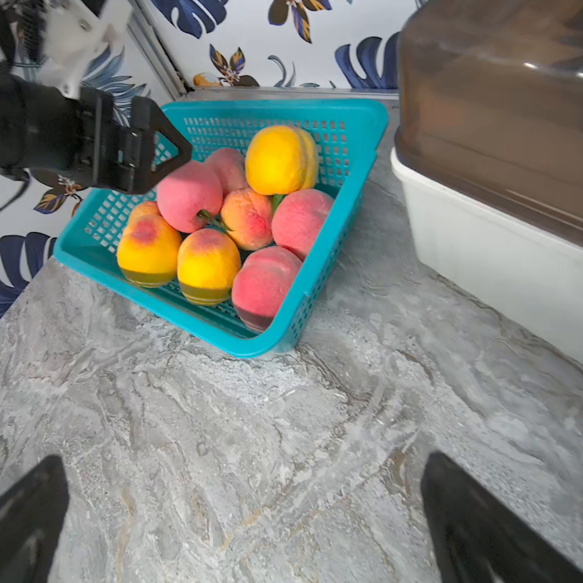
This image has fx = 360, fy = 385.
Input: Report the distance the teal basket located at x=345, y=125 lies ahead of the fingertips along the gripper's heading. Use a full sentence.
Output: Counting only the direction the gripper points, the teal basket located at x=345, y=125 is ahead of the jaw tips by 33.4 cm.
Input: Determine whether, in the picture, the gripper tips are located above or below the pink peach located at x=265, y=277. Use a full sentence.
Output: The gripper tips appear below the pink peach located at x=265, y=277 in the picture.
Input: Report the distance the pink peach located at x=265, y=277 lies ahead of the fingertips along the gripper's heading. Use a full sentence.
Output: Counting only the direction the gripper points, the pink peach located at x=265, y=277 is ahead of the jaw tips by 23.3 cm.
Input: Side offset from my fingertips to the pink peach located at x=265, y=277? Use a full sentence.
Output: Laterally, the pink peach located at x=265, y=277 lies away from the gripper tips by 1.4 cm to the right.
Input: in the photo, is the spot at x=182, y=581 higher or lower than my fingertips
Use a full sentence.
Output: The spot at x=182, y=581 is lower in the photo.
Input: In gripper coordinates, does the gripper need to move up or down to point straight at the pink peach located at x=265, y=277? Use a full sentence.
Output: To aim directly at the pink peach located at x=265, y=277, the end effector must shift, in its own frame, down.
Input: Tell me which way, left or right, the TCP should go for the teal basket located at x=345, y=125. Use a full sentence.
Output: The teal basket located at x=345, y=125 is positioned to the gripper's right.
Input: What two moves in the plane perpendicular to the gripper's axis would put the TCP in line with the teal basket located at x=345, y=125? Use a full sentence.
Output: The sideways and vertical offset from the gripper's axis to the teal basket located at x=345, y=125 is 9.7 cm to the right and 4.6 cm up.
